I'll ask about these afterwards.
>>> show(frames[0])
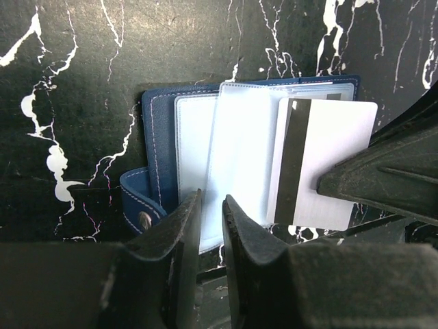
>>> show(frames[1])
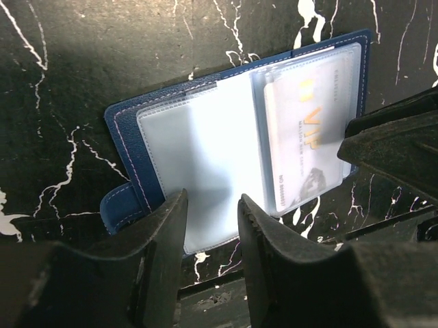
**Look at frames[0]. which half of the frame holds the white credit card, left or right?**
Right

